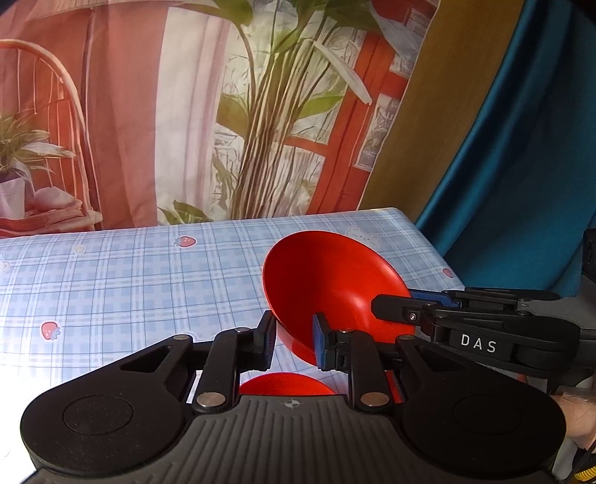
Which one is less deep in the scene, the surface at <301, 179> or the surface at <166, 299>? surface at <166, 299>
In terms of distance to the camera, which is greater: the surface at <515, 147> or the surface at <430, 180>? surface at <430, 180>
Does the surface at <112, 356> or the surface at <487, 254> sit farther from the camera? surface at <487, 254>
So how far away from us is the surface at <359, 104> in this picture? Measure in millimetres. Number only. 419
